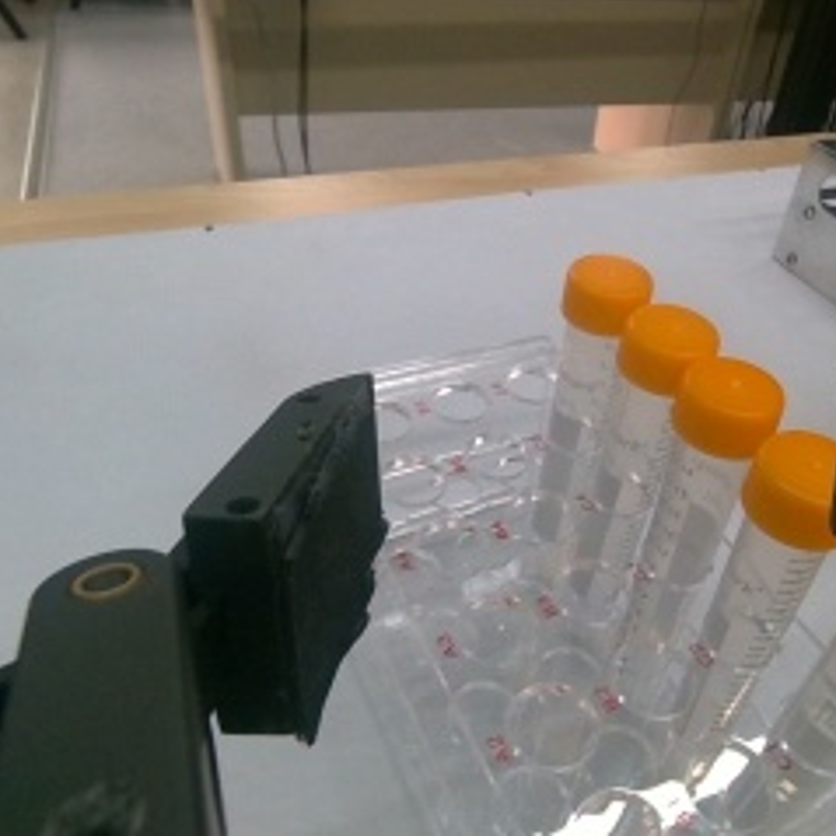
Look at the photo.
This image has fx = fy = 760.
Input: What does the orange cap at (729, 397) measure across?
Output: 0.019 meters
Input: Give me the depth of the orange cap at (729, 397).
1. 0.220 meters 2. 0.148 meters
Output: 2.
